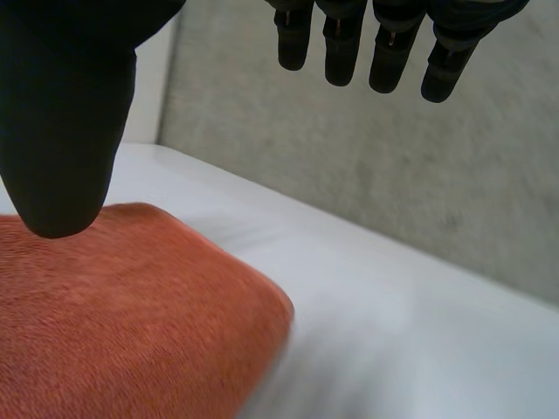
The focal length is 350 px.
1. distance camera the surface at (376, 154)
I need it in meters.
Maybe 0.670 meters.
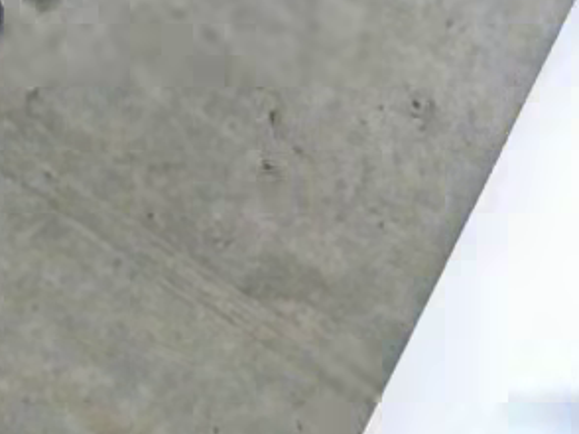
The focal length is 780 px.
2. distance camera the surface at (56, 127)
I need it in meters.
Maybe 0.532 meters.
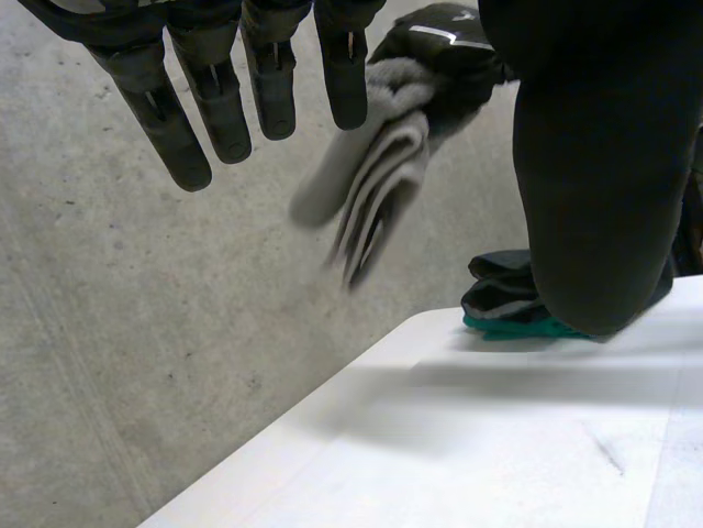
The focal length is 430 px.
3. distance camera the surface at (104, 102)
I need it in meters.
Maybe 0.622 meters.
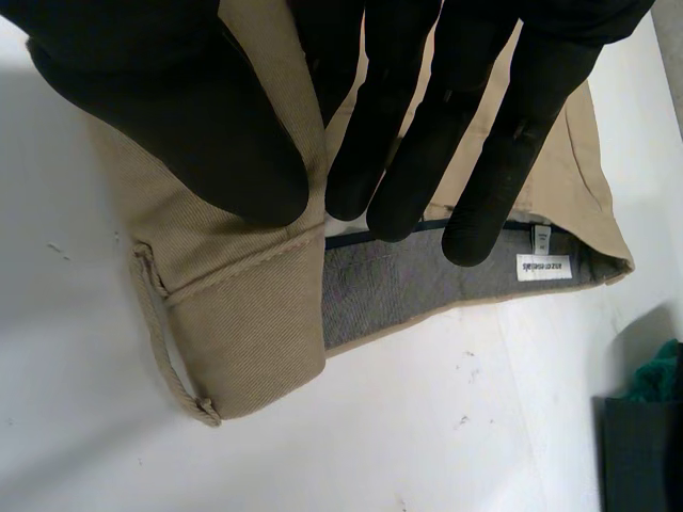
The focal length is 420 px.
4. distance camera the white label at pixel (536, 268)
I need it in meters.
Maybe 0.283 meters.
